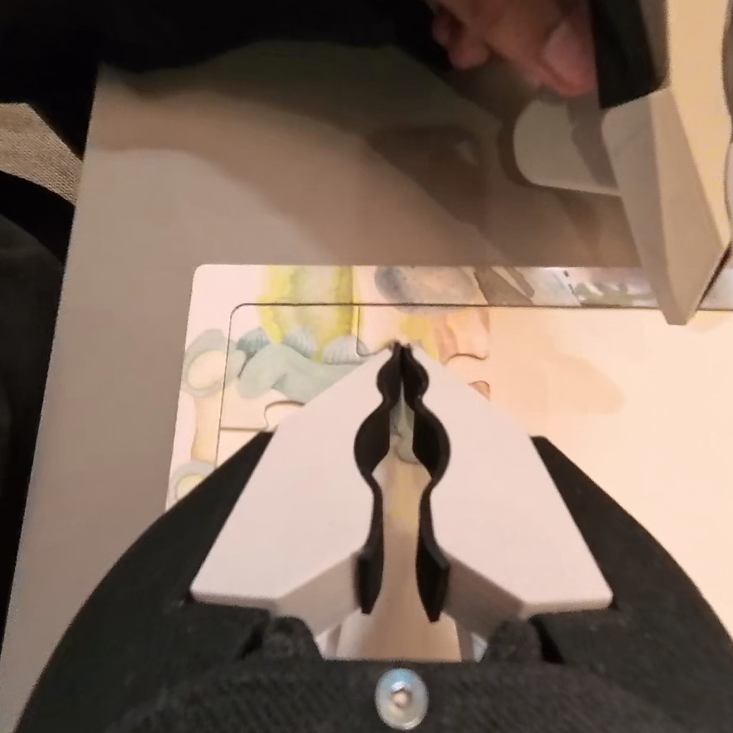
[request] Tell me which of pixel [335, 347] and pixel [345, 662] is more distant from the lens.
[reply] pixel [335, 347]
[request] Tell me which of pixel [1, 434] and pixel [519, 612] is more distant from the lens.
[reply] pixel [1, 434]
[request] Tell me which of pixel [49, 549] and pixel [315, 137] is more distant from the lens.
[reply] pixel [315, 137]
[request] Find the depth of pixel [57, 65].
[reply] 216 millimetres
